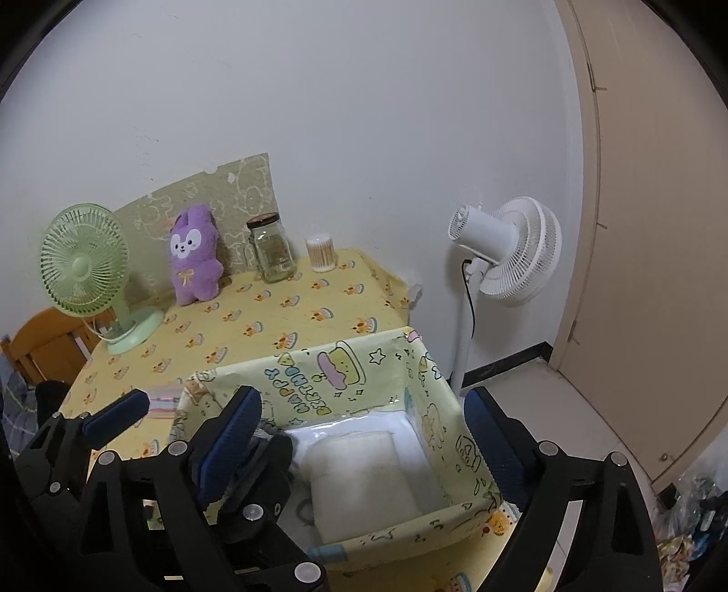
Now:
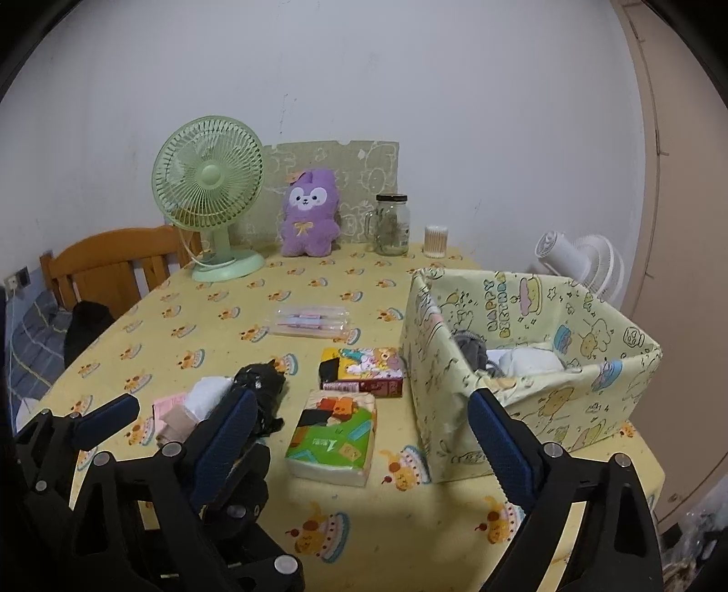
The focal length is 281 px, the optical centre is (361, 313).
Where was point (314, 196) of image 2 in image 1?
[189, 240]
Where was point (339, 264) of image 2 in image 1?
[221, 308]
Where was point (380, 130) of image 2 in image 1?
[244, 145]
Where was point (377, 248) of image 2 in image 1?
[263, 276]
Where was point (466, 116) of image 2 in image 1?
[339, 99]
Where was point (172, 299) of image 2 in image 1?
[92, 380]
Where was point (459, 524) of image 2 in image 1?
out of view
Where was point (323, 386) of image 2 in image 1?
hidden
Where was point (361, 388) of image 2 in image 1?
hidden
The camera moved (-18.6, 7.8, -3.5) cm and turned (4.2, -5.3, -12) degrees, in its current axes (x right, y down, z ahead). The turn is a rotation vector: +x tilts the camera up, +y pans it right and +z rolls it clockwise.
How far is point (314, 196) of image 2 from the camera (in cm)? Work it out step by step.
In image 1: (189, 240)
Lens distortion: too large to triangulate
Estimated depth ≈ 60.7 cm
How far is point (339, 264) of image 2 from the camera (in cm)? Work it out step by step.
In image 1: (221, 308)
Lens distortion: too large to triangulate
Estimated depth ≈ 58.4 cm
